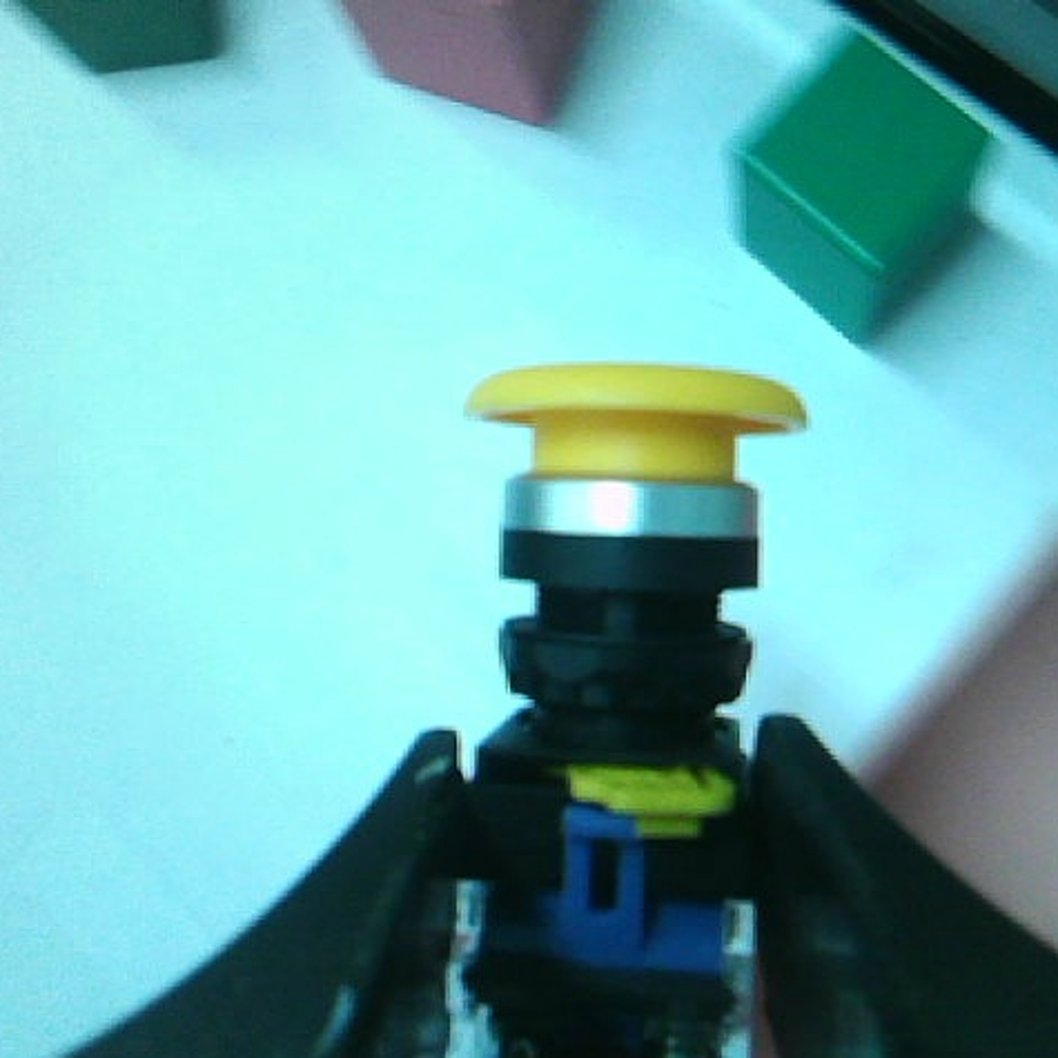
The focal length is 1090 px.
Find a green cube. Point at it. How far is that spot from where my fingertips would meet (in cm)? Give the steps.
Where the fingertips would meet: at (628, 809), depth: about 11.7 cm
Green cube: at (858, 172), depth: about 27.6 cm
Ahead = object depth - fingertip depth = 27.6 - 11.7 = 15.9 cm
Right of the fingertips: about 6.2 cm
Down from the fingertips: about -11.6 cm
Straight-line distance = sqrt(ahead^2 + right^2 + down^2) = sqrt(15.9^2 + 6.2^2 + (-11.6)^2) = 20.6 cm
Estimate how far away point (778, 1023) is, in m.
0.064
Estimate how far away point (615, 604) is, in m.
0.101
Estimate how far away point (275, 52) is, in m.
0.356
